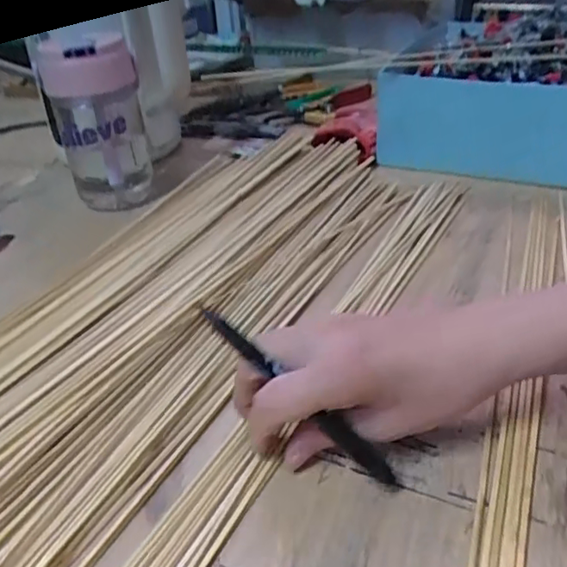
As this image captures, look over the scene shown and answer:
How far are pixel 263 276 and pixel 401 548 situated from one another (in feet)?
0.745

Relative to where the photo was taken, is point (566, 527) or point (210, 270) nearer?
point (566, 527)

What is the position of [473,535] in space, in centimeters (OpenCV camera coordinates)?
(9.0, 12.0, 27.2)

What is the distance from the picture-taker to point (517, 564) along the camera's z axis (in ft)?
0.846

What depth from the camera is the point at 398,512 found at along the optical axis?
0.934ft

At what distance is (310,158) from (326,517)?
15.87 inches

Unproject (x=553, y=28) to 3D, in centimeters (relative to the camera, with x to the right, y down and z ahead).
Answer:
(30.3, -28.7, 64.2)

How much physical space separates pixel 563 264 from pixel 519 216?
3.25 inches

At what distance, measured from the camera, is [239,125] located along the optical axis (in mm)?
753

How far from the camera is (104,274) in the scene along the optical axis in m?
0.441

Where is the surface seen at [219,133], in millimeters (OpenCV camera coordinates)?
(-84, -195, 745)

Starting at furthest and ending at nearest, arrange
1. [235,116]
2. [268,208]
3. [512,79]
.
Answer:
[235,116] > [512,79] > [268,208]

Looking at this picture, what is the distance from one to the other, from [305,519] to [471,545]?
3.11 inches

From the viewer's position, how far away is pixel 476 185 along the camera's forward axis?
1.903 feet

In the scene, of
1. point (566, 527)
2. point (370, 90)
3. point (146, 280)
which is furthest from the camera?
point (370, 90)

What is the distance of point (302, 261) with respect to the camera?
0.467 m

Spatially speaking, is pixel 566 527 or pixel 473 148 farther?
pixel 473 148

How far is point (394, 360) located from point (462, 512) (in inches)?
3.32

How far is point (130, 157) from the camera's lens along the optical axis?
59.0 cm

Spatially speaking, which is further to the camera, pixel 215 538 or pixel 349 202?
pixel 349 202

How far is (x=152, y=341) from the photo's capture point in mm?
368

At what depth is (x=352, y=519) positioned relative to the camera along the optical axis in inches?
11.14

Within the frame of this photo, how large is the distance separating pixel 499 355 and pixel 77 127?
0.431m
